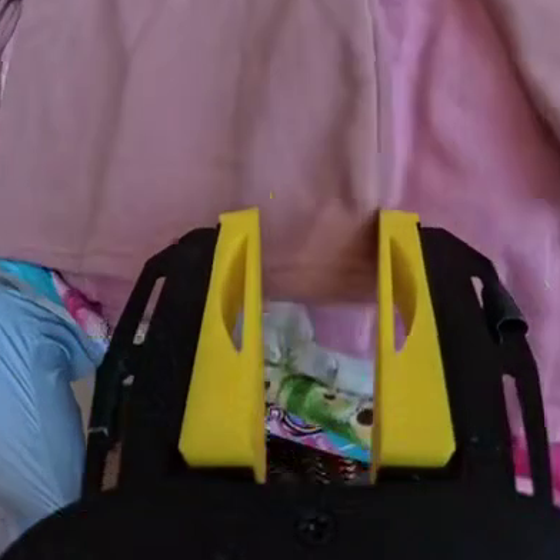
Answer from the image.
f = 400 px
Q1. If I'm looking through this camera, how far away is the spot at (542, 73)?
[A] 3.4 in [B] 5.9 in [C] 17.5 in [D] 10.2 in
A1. [B]

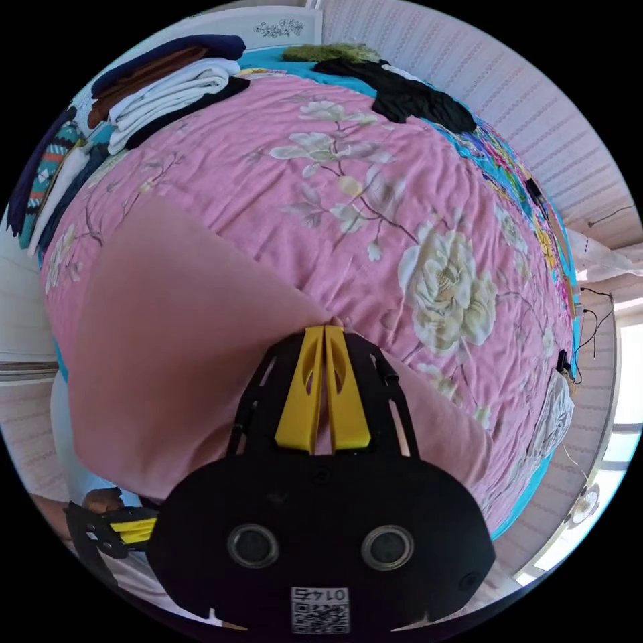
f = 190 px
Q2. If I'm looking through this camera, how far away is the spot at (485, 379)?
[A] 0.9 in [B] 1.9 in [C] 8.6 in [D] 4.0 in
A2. [C]

